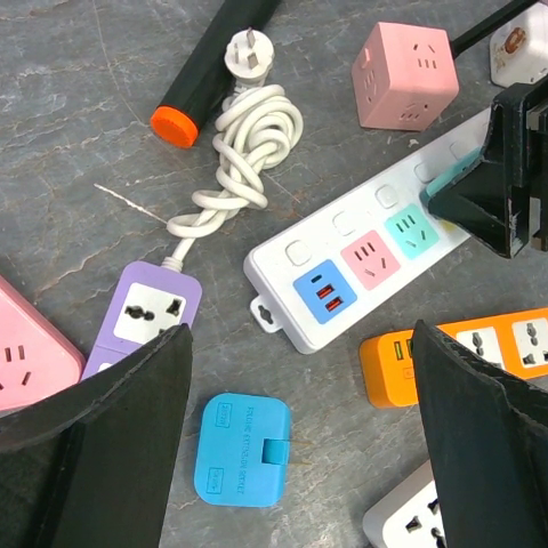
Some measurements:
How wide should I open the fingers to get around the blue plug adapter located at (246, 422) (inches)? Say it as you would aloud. Two inches.
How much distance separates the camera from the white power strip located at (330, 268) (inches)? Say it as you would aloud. Thirteen inches.
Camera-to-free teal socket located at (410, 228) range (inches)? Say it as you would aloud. Fourteen inches.
